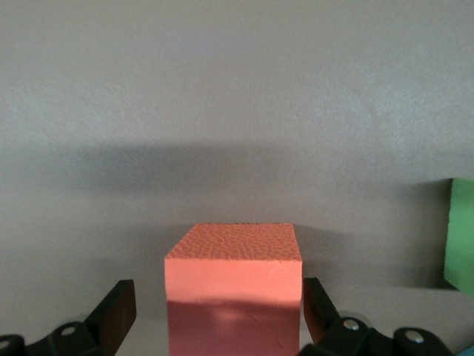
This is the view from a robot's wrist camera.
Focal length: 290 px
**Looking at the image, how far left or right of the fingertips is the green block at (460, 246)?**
right: 129 millimetres

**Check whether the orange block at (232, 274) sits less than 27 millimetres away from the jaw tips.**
no

